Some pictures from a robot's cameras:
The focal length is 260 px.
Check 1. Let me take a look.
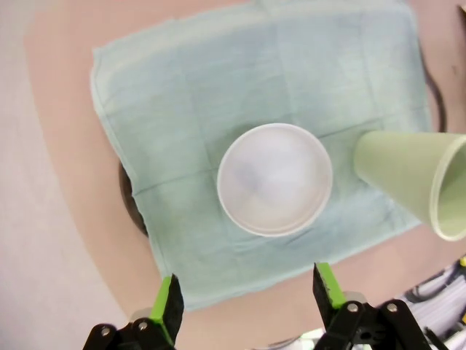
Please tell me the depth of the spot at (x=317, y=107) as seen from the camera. 0.288 metres.
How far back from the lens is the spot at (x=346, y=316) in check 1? 0.086 metres.
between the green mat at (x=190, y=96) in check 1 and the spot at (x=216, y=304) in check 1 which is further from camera The spot at (x=216, y=304) in check 1.
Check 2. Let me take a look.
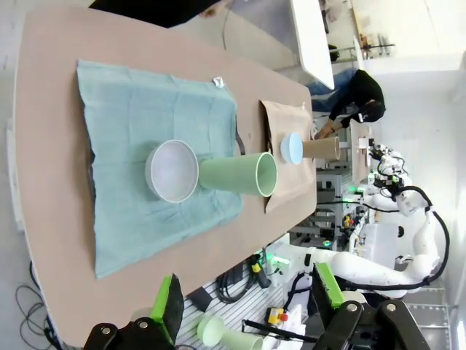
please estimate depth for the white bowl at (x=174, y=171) 0.537 metres.
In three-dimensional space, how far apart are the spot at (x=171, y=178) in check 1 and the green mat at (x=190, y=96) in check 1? 0.095 metres.
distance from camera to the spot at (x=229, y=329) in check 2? 0.883 metres.
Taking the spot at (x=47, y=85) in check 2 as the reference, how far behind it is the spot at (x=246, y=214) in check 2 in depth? 0.592 metres.
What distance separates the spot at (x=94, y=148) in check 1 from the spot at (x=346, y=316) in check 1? 0.288 metres.
